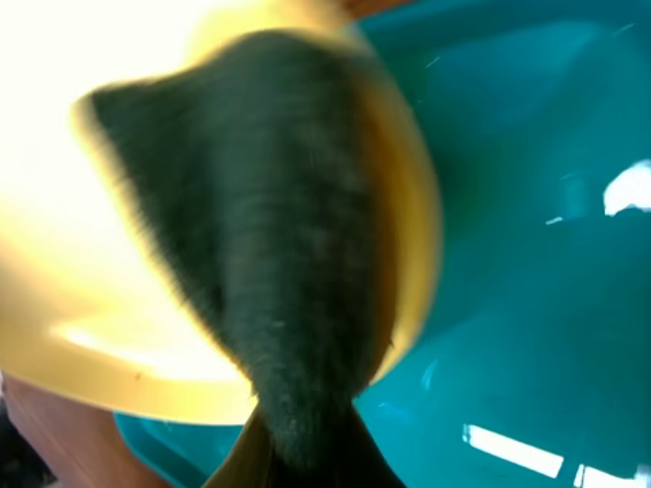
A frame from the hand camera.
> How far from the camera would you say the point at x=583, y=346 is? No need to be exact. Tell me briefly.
About 160 mm from the camera.
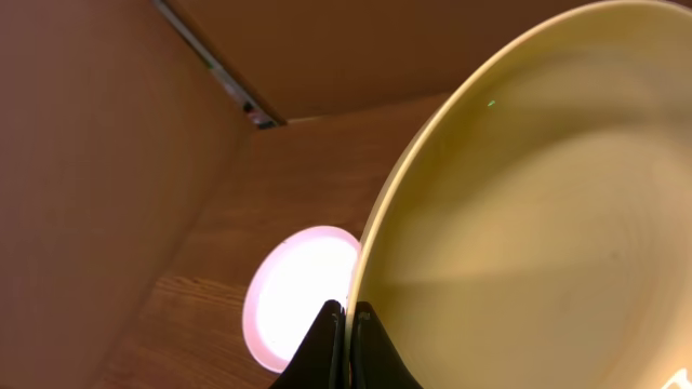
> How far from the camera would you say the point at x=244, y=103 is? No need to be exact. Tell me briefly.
About 797 mm from the camera.
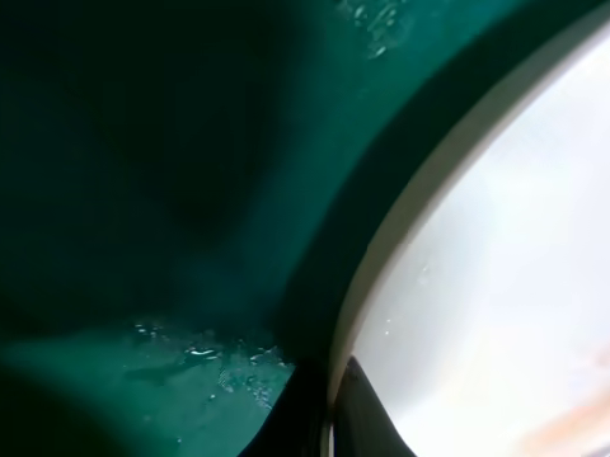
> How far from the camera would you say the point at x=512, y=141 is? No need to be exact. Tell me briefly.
About 79 mm from the camera.
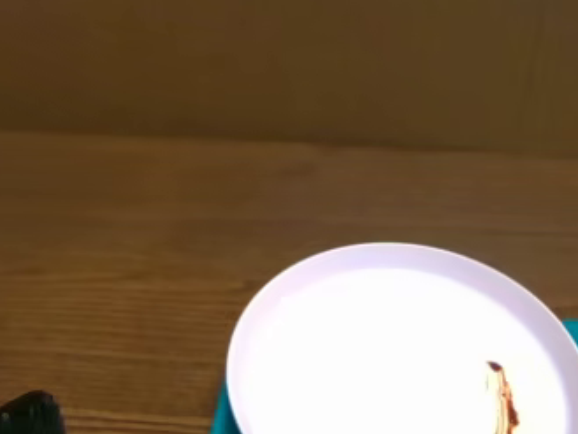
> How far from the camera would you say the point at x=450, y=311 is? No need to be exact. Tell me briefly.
About 337 mm from the camera.
